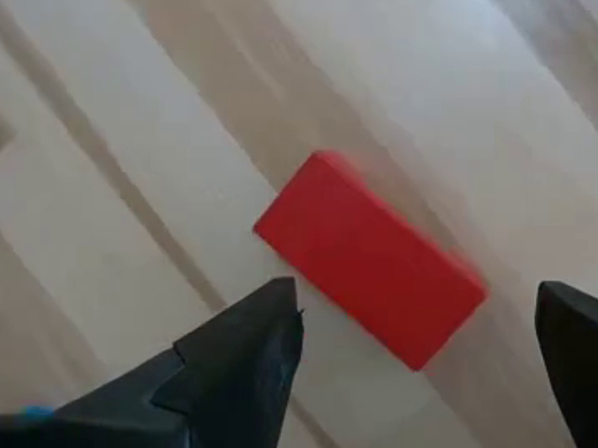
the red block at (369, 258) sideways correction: left 11mm
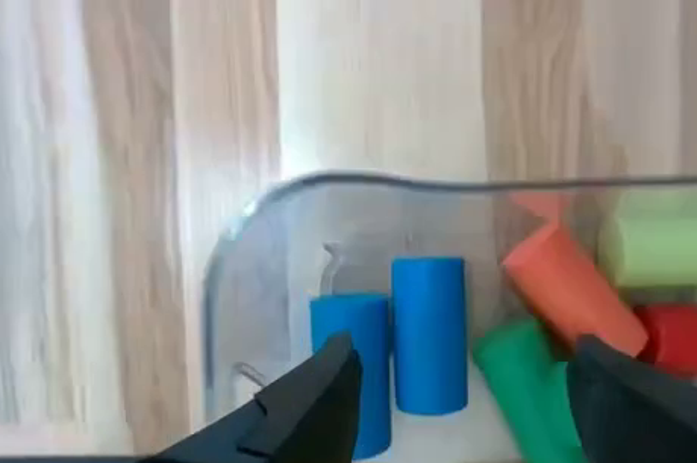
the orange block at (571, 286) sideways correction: right 51mm
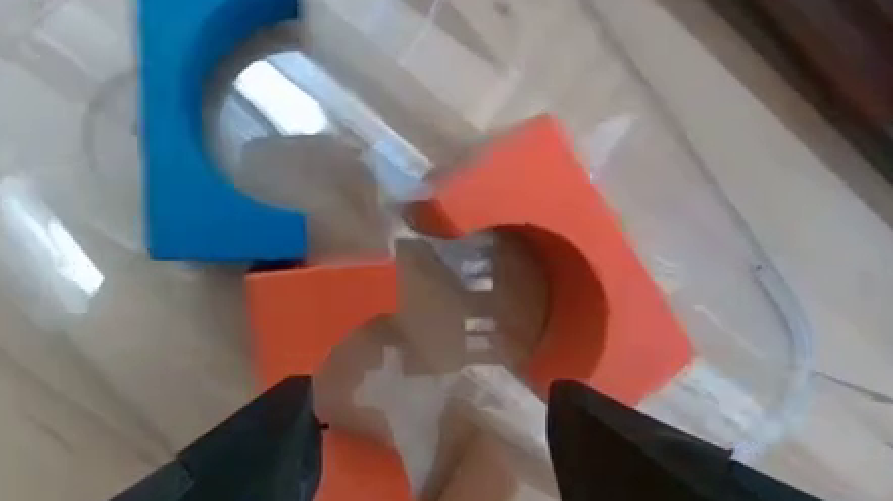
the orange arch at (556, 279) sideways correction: right 32mm
